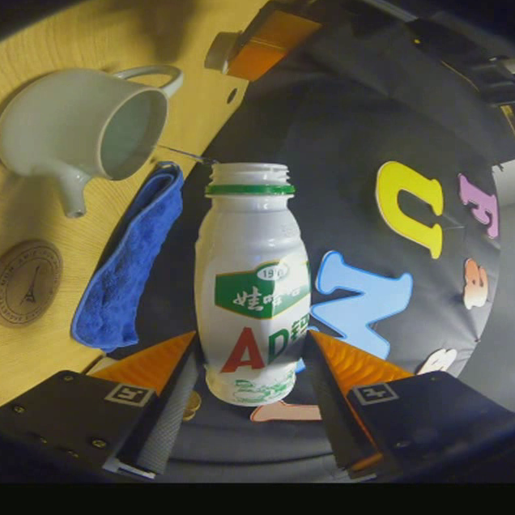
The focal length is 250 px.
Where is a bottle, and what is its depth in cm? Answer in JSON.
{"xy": [251, 253], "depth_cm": 10.0}
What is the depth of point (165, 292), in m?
0.481
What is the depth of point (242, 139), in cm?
47.2
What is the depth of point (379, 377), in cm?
7.8
